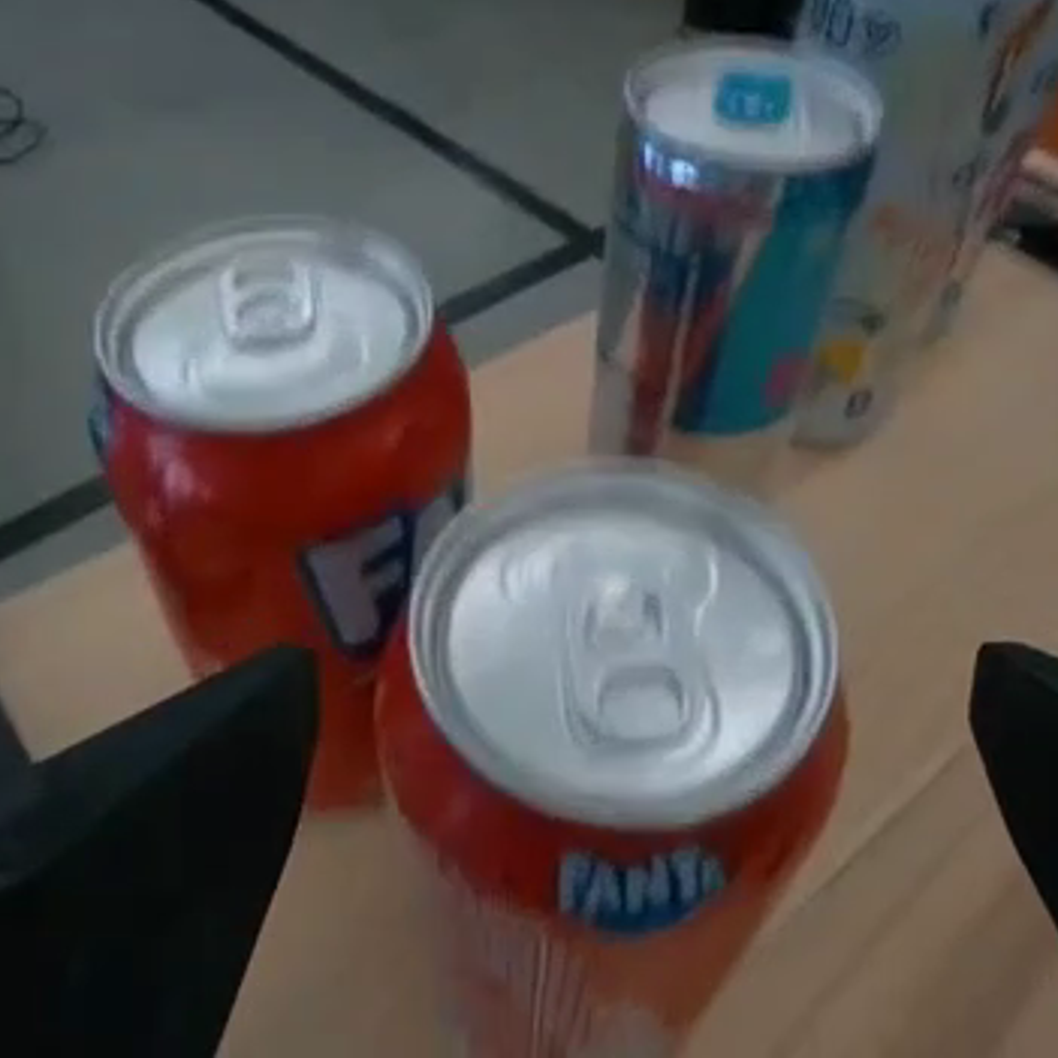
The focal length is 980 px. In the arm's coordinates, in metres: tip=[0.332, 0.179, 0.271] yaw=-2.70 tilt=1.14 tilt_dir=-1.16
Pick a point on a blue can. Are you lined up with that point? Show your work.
Blue can: pixel (752, 125)
Where the gripper would land, going straight down: (652, 744)
Offset right in the picture ~ 0.023 m
Offset up in the picture ~ 0.126 m
Picture right, in the arm's axes = (cos(yaw), sin(yaw)) = (cos(-2.70), sin(-2.70)) = (-0.904, -0.427)
Picture up, in the arm's axes = (-sin(yaw), cos(yaw)) = (0.427, -0.904)
Move = offset right * picture right + offset up * picture up = 0.023 * (-0.904, -0.427) + 0.126 * (0.427, -0.904) = (0.033, -0.124) m
Target = tip + move = (0.332, 0.179) + (0.033, -0.124) = (0.365, 0.055) m
Distance to move = sqrt(0.033**2 + (-0.124)**2) = 0.128 m
Lined up (within 0.02 m)? 0.128 >= 0.02, so no
